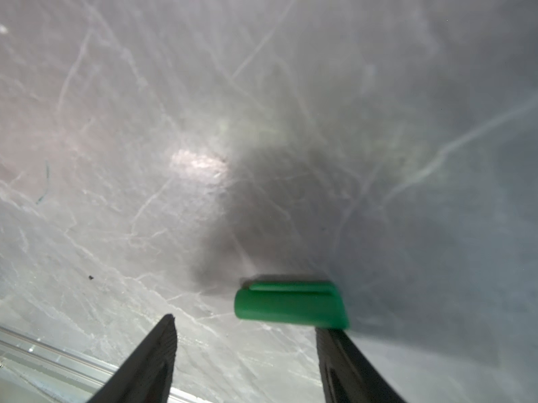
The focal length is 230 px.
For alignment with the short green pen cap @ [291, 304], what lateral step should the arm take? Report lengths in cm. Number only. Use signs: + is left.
-1.7
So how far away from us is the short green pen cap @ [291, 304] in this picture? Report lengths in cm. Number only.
8.7
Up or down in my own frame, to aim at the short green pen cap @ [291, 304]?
up
